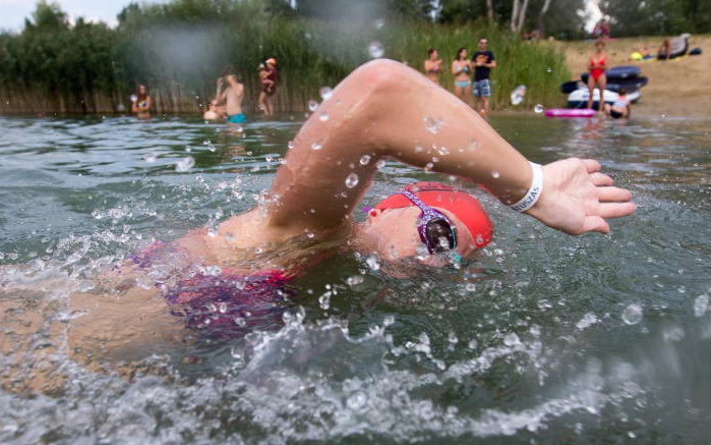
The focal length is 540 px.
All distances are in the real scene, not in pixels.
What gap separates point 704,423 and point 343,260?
134 cm

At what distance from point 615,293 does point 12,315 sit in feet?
7.19

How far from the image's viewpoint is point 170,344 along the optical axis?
1680 mm

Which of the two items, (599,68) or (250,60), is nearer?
(599,68)

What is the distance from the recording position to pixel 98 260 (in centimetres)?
227

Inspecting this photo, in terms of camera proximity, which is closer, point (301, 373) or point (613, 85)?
point (301, 373)

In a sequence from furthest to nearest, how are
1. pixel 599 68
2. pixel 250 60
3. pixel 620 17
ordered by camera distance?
pixel 620 17 > pixel 250 60 > pixel 599 68

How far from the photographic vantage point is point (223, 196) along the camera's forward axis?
4115 millimetres

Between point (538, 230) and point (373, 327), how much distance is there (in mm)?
1491

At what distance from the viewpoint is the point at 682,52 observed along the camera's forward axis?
21.7 meters

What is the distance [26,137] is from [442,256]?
867cm

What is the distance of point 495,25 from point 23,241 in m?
14.5

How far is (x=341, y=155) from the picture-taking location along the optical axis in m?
1.60

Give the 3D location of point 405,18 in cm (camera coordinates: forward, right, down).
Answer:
(1662, 152, -622)

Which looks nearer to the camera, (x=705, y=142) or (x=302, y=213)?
(x=302, y=213)

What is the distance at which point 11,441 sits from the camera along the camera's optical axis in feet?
3.99

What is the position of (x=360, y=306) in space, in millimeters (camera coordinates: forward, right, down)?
(2032, 19, 315)

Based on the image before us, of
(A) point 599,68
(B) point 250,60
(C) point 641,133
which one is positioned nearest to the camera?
(C) point 641,133

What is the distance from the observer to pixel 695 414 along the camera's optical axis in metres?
1.37

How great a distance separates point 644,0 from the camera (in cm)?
5034

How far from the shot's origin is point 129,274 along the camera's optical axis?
2018mm

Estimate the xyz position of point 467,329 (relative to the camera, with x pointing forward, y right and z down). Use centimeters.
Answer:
(183, 38, 36)

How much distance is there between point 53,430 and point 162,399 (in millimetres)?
250
